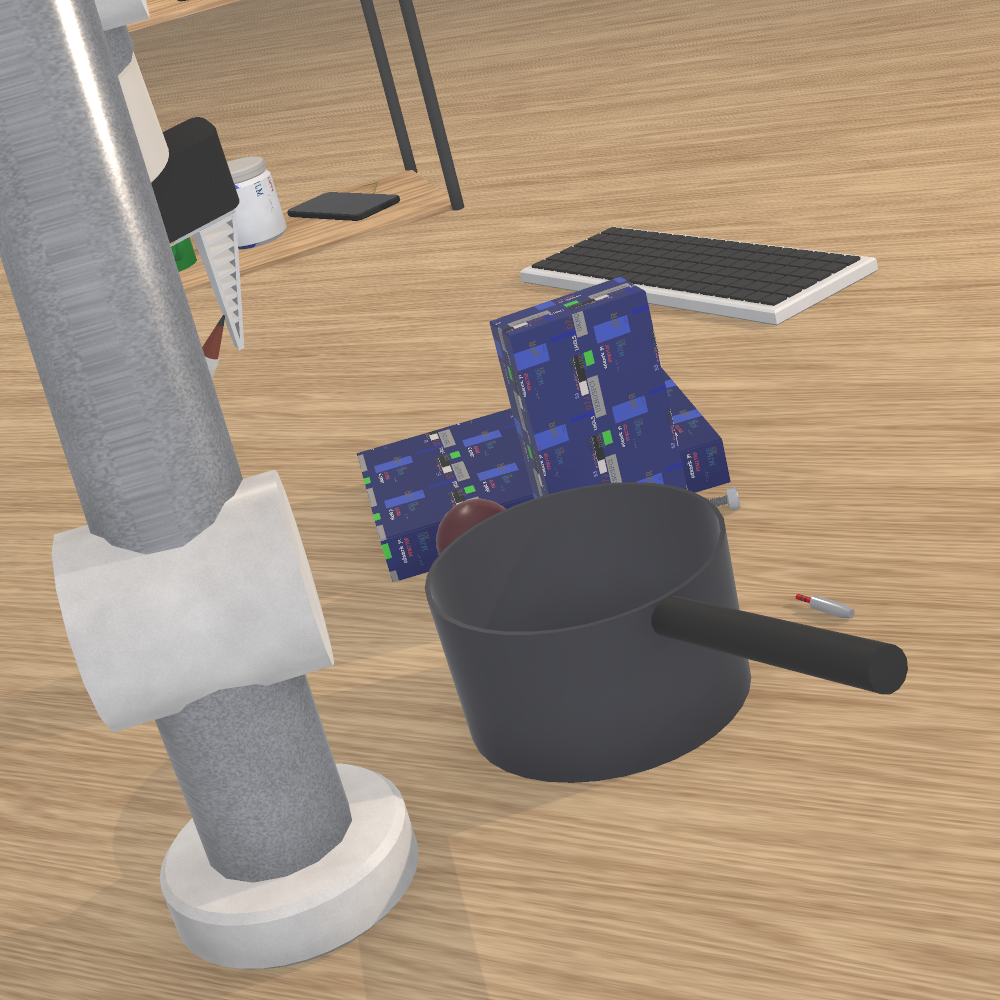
1. dist the pot at (625, 662) to the box at (589, 390), in millimeters?
It's about 221 millimeters.
2. which one is more distant the box at (589, 390) or the point at (270, 492)
Farther: the box at (589, 390)
3. The pot at (625, 662) is how far from the camera, in millimeters?
Roughly 869 millimeters.
4. What depth does the camera see the point at (417, 6) at, in millimeters?
Approximately 3659 millimeters.
5. What's the camera's distance to the keyboard at (705, 272), in millimeters?
Looks like 1556 millimeters.
6. what depth is the plug at (827, 606) at
(in millimeters)
993 millimeters from the camera.
7. What's the length of the vector from the point at (4, 118) to the point at (156, 95), in millimeters?
2790 millimeters or so.
8. I want to know how far the point at (4, 118) is from the camera. (in millimeters)
The point at (4, 118) sits about 735 millimeters away.
